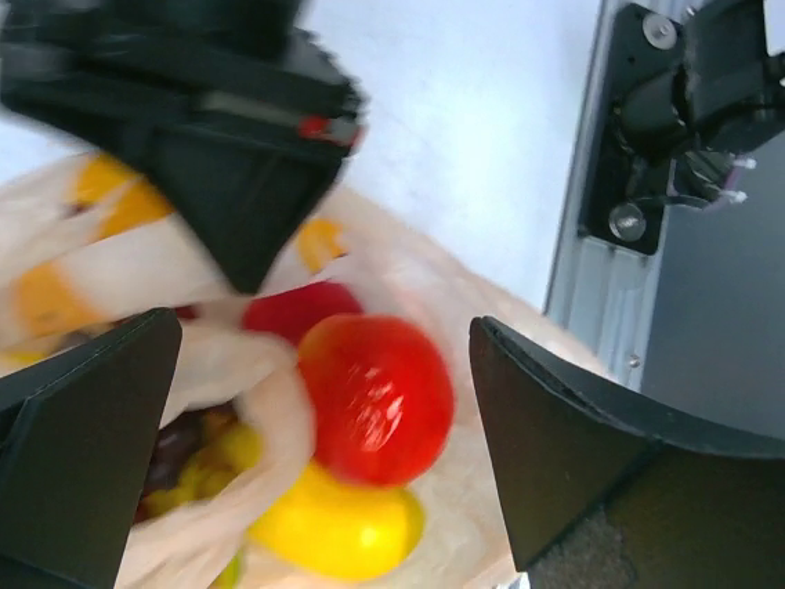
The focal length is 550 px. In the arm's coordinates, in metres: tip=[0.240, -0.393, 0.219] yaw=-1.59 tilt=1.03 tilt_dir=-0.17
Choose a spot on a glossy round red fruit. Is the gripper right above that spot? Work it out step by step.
Glossy round red fruit: pixel (377, 397)
Where the gripper would land: (259, 330)
Error right in the image ≈ 0.036 m
Error up in the image ≈ -0.027 m
Image right, in the arm's axes = (cos(yaw), sin(yaw)) = (cos(-1.59), sin(-1.59)) = (-0.019, -1.000)
Image up, in the arm's axes = (-sin(yaw), cos(yaw)) = (1.000, -0.019)
Move = error right × image right + error up × image up = 0.036 × (-0.019, -1.000) + (-0.027) × (1.000, -0.019) = (-0.028, -0.035) m
Target = tip + move = (0.240, -0.393) + (-0.028, -0.035) = (0.212, -0.428) m
Distance to move = √((-0.028)² + (-0.035)²) = 0.045 m
Lined up (within 0.02 m)? 0.045 ≥ 0.02, so no
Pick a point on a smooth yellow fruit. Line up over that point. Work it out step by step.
Smooth yellow fruit: pixel (336, 527)
Where the gripper would land: (259, 330)
Error right in the image ≈ 0.030 m
Error up in the image ≈ -0.091 m
Image right, in the arm's axes = (cos(yaw), sin(yaw)) = (cos(-1.59), sin(-1.59)) = (-0.019, -1.000)
Image up, in the arm's axes = (-sin(yaw), cos(yaw)) = (1.000, -0.019)
Move = error right × image right + error up × image up = 0.030 × (-0.019, -1.000) + (-0.091) × (1.000, -0.019) = (-0.092, -0.028) m
Target = tip + move = (0.240, -0.393) + (-0.092, -0.028) = (0.148, -0.421) m
Distance to move = √((-0.092)² + (-0.028)²) = 0.096 m
Already lined up (within 0.02 m)? 0.096 ≥ 0.02, so no
